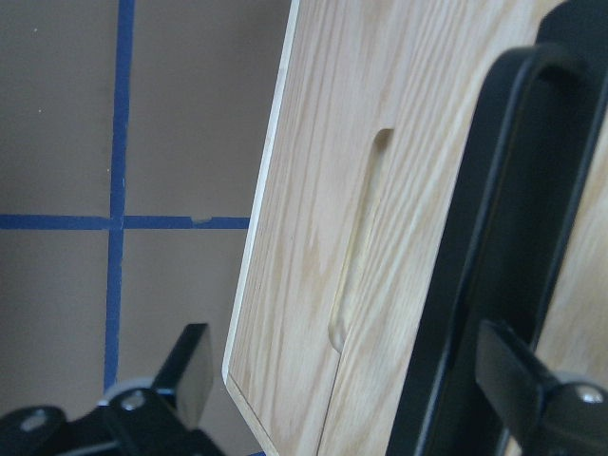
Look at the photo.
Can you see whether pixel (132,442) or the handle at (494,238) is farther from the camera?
The handle at (494,238) is farther.
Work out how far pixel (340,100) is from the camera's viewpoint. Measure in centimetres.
26.5 cm.
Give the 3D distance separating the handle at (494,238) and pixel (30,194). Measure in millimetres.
About 292 mm apart.
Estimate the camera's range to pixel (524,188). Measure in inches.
About 5.5 in.
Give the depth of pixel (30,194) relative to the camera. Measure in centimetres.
Roughly 29.6 cm.
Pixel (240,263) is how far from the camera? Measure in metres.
Depth: 0.382 m.
